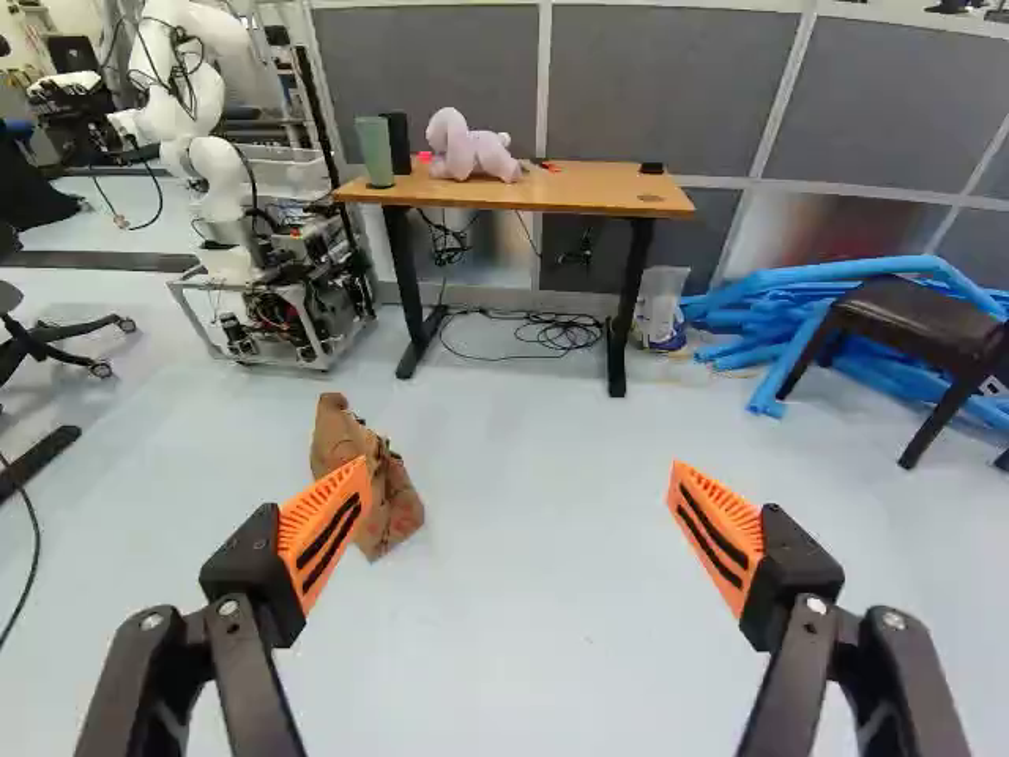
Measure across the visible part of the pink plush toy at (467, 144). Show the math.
Physical size ≈ 25.2 cm
Edges: (427, 143), (507, 146)
Size in the image = √((507 - 427)² + (146 - 143)²) = 80 px
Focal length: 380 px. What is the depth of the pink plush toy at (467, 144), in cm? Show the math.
Distance from the camera = focal length · physical size / size in the image = 380 · 25.2 / 80 = 119.7 cm
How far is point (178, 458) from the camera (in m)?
1.240
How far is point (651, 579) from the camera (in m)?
0.967
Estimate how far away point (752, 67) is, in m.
1.223
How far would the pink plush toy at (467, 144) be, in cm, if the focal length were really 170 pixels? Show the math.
Distance from the camera = focal length · physical size / size in the image = 170 · 25.2 / 80 = 53.5 cm
